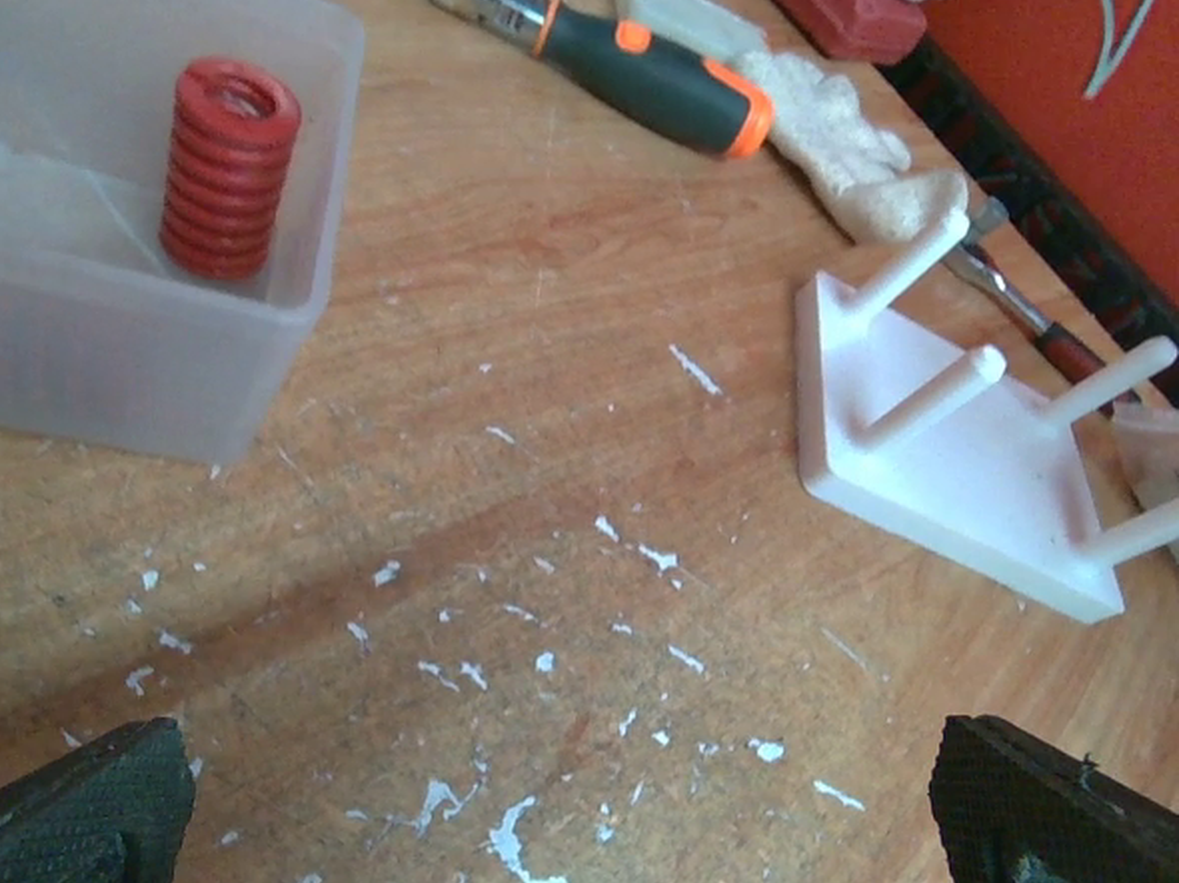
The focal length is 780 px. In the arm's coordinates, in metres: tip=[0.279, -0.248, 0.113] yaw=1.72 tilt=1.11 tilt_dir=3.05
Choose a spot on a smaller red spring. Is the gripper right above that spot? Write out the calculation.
Smaller red spring: pixel (224, 170)
Going straight down, the gripper lands at: (365, 871)
Error right in the picture ≈ -0.069 m
Error up in the picture ≈ 0.149 m
Picture right, in the arm's axes = (cos(yaw), sin(yaw)) = (cos(1.72), sin(1.72)) = (-0.149, 0.989)
Picture up, in the arm's axes = (-sin(yaw), cos(yaw)) = (-0.989, -0.149)
Move = error right * picture right + error up * picture up = -0.069 * (-0.149, 0.989) + 0.149 * (-0.989, -0.149) = (-0.137, -0.090) m
Goal = tip + move = (0.279, -0.248) + (-0.137, -0.090) = (0.142, -0.338) m
Distance to move = sqrt((-0.137)^2 + (-0.090)^2) = 0.164 m
Lined up (within 0.02 m)? 0.164 >= 0.02, so no
